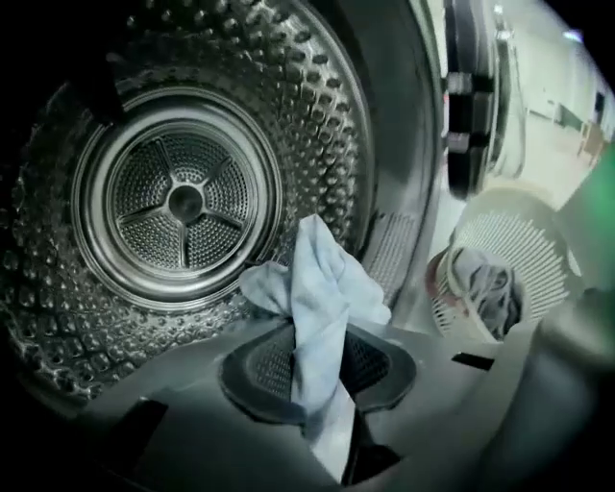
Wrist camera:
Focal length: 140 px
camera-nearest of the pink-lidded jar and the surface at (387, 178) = Not in the image.
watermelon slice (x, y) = No watermelon slice in view.
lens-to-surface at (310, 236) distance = 10.0 centimetres.
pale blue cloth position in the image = (317, 307)
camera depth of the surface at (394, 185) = 17.5 centimetres.
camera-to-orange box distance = No orange box in this image.
